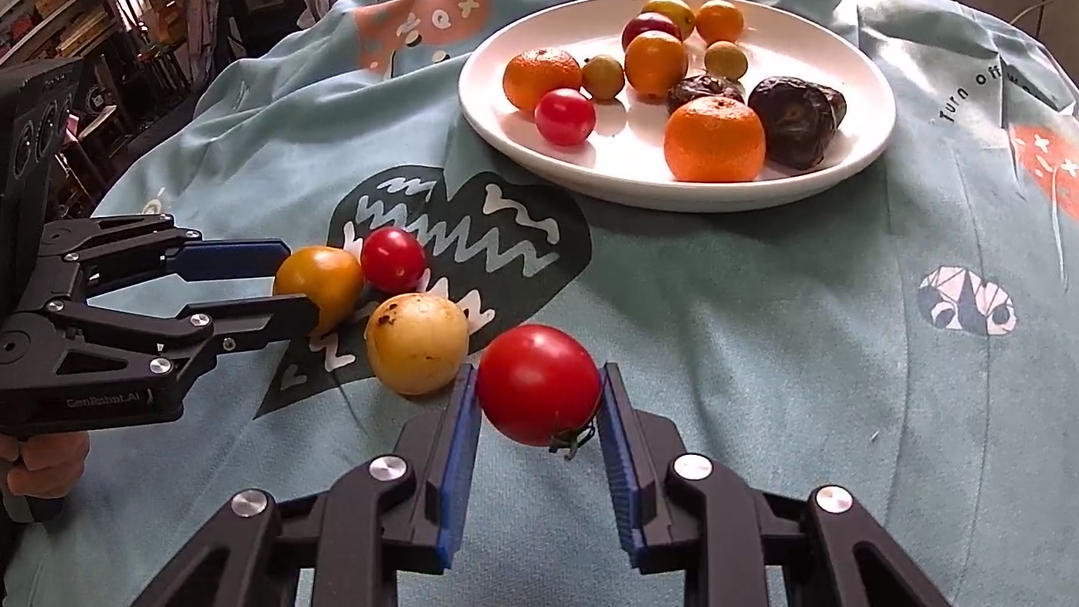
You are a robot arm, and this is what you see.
If the left and right halves of the photo were swapped, would the part of the white plate at pixel <816, 52> end up in the right half?
1: no 2: yes
1
As a diptych made by cutting this image in two, which panel shows the part of the white plate at pixel <816, 52>, left or right?
1: left 2: right
2
